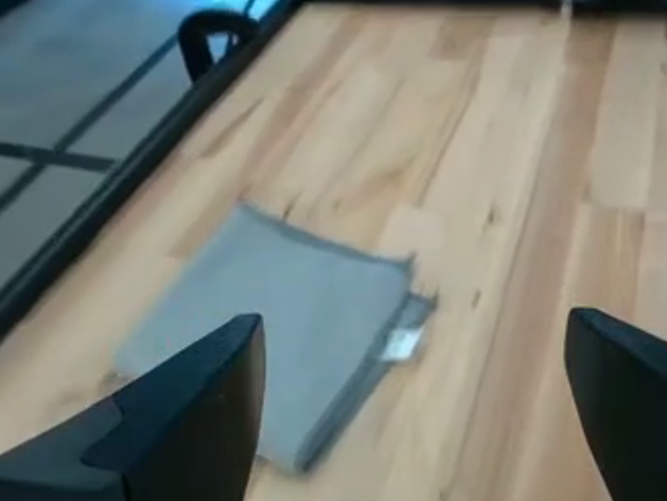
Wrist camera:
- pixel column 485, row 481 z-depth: 34 centimetres
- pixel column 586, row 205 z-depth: 47 centimetres
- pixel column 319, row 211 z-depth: 52 centimetres
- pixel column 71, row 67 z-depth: 286 centimetres
